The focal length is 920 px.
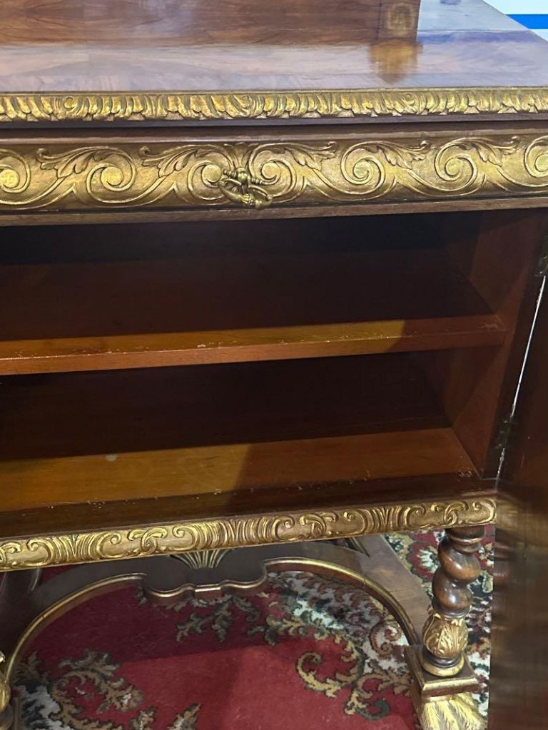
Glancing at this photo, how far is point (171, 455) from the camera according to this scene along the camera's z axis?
3.45 ft

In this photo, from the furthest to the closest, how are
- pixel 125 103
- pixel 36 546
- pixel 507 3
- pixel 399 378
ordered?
pixel 507 3 → pixel 399 378 → pixel 36 546 → pixel 125 103

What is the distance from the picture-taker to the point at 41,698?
125 cm

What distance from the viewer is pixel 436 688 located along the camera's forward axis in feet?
3.99

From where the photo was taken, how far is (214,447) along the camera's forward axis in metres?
1.06

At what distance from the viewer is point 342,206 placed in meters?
0.80

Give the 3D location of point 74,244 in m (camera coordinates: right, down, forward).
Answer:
(-0.24, -0.14, 1.10)

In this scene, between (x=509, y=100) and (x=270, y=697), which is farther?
(x=270, y=697)

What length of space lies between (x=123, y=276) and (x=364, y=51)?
1.14 ft

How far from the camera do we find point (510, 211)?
94 centimetres

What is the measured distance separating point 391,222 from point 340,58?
13.4 inches

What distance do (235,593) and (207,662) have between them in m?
0.13

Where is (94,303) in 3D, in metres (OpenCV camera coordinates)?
(-0.19, -0.06, 0.96)

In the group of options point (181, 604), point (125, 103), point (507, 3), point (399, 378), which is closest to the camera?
point (125, 103)

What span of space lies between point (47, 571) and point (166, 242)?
27.1 inches

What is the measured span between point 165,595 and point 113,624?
0.23 metres

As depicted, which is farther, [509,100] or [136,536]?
[136,536]

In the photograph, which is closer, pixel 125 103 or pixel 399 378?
pixel 125 103

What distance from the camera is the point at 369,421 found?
112 centimetres

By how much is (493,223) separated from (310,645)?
700 mm

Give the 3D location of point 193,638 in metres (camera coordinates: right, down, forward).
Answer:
(-0.12, 0.41, 1.36)

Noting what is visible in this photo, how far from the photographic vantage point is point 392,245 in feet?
3.73

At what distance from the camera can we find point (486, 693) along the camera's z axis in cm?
126
